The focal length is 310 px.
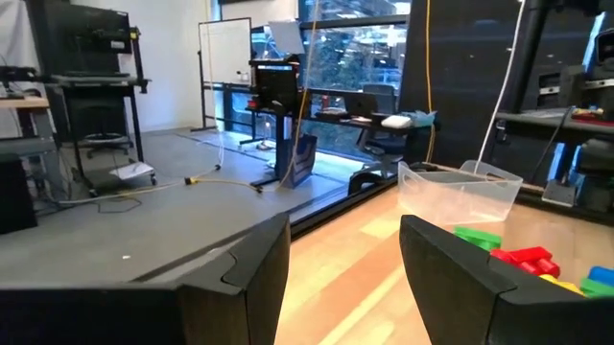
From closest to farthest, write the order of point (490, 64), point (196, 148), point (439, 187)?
point (439, 187) → point (490, 64) → point (196, 148)

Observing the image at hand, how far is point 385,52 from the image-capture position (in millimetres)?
3271

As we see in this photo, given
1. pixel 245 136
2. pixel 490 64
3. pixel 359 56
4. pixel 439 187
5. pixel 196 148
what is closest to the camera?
pixel 439 187

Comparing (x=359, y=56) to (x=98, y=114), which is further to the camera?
(x=359, y=56)

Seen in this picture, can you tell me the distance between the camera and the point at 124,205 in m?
2.47

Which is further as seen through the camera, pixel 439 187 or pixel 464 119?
pixel 464 119

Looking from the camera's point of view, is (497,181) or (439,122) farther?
(439,122)

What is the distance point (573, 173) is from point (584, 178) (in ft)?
0.24

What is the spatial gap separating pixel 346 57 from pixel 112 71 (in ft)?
7.92

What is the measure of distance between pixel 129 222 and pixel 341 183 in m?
1.91

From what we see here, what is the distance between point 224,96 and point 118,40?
1.68m

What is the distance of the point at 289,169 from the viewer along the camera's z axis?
3.04 metres

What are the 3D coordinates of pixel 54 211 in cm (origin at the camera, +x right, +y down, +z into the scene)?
(-191.6, 26.6, 230.1)

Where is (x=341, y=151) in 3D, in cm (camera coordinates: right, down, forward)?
(37.1, -28.4, 370.2)

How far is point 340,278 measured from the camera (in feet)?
1.28

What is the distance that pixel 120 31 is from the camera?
2895 mm

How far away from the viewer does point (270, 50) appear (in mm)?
3712

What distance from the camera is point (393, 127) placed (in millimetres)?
2168

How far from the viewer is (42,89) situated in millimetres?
2740

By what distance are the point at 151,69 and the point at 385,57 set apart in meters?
3.07

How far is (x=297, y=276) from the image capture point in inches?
15.40

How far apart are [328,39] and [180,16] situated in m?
2.17

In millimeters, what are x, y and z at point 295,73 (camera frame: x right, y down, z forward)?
(-116, -798, 2414)
